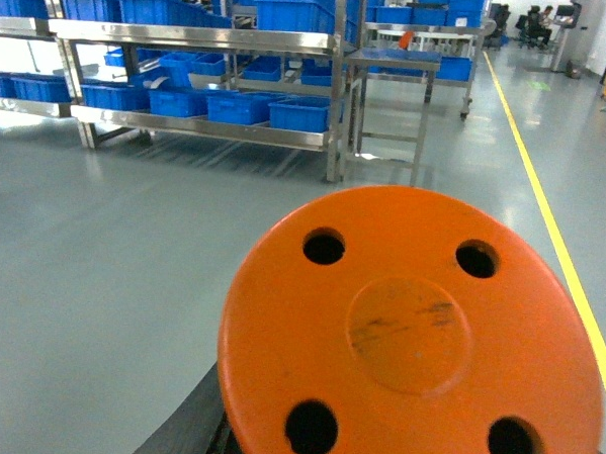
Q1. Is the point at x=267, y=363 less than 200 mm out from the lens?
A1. Yes.

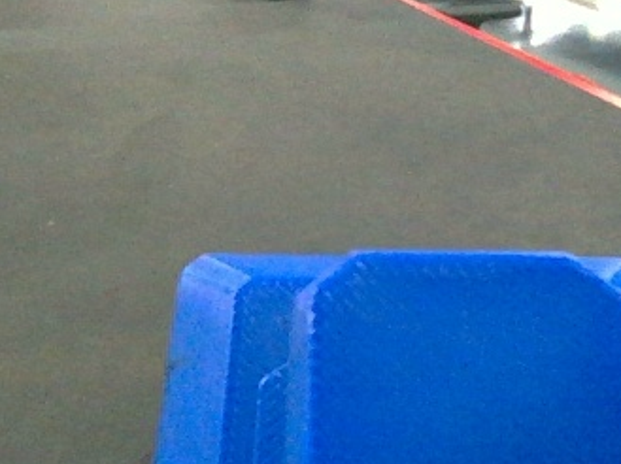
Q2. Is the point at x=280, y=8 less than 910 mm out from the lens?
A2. No.

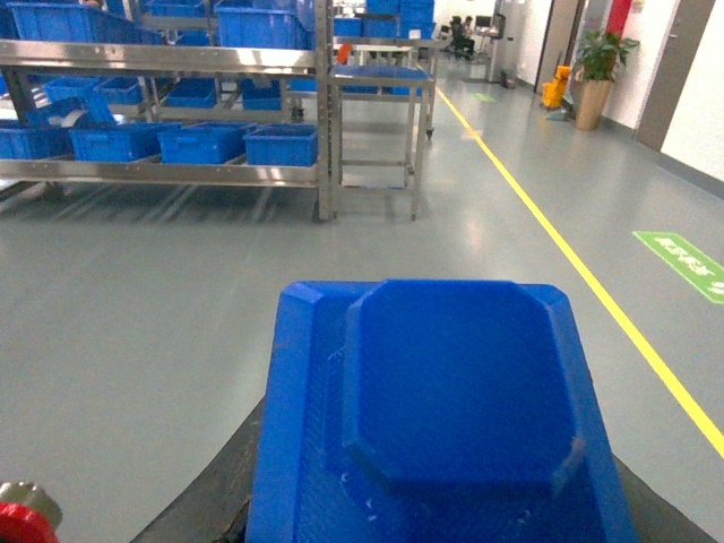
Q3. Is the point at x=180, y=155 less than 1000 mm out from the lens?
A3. No.

